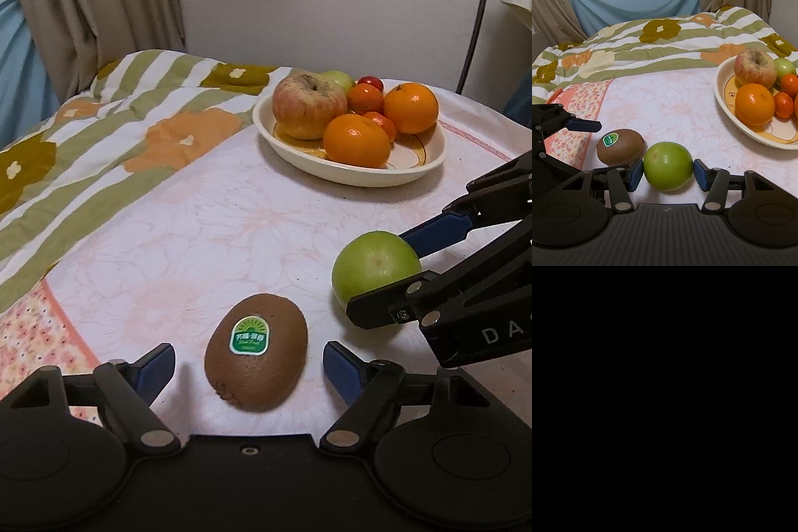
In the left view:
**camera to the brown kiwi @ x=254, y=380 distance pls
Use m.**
approximately 0.140 metres

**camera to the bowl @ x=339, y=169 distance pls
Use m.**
approximately 0.223 metres

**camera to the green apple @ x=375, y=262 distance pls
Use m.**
approximately 0.149 metres

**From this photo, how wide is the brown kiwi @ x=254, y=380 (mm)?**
approximately 50 millimetres

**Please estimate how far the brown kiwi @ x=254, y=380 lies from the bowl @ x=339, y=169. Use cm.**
approximately 16.8 centimetres

